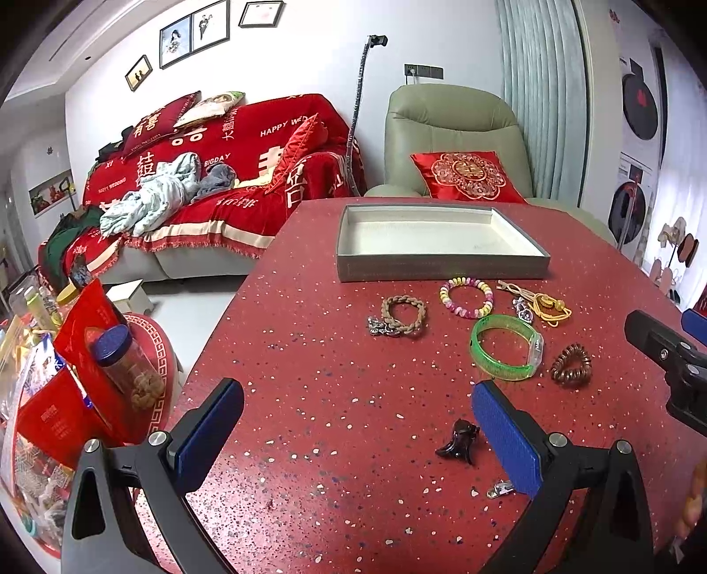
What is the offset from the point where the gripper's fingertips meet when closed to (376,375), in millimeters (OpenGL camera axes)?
(16, -25, -89)

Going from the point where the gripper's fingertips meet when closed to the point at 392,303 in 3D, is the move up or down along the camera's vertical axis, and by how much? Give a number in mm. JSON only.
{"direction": "up", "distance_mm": 34}

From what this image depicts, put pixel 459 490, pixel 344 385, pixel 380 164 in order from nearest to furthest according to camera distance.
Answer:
1. pixel 459 490
2. pixel 344 385
3. pixel 380 164

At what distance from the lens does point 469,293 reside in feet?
0.990

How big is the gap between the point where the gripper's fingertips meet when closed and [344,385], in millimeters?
90

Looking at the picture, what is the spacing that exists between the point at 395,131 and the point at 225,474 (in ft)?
4.629

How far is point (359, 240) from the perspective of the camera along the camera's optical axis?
42.9 centimetres

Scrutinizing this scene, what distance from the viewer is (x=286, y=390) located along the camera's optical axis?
0.693 feet

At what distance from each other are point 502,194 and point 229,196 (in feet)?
3.889

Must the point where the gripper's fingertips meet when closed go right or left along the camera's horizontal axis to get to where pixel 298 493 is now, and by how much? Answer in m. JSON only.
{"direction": "left", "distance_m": 0.037}

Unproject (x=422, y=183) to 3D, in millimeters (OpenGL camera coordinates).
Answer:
(299, 542, -1134)

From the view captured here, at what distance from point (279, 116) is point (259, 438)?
1677mm

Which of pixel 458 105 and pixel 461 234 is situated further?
pixel 458 105

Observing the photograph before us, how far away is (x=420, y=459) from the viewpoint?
0.514ft

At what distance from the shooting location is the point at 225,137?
1.322 metres

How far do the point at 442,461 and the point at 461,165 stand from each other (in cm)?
109.9

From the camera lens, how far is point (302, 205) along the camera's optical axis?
619 mm

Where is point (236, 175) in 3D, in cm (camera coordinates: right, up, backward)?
(-70.7, 74.7, -136.8)

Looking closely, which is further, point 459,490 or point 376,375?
point 376,375

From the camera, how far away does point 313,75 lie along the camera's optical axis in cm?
131.3

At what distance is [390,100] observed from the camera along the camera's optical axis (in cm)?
112.8

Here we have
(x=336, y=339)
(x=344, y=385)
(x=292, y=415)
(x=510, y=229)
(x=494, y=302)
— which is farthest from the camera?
(x=510, y=229)

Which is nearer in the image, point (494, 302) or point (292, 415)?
point (292, 415)

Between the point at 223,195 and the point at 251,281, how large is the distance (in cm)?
107.1

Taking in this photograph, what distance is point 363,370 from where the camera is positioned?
225 mm

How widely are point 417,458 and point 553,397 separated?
131mm

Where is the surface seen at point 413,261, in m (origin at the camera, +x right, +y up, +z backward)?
(0.067, 0.048, -0.310)
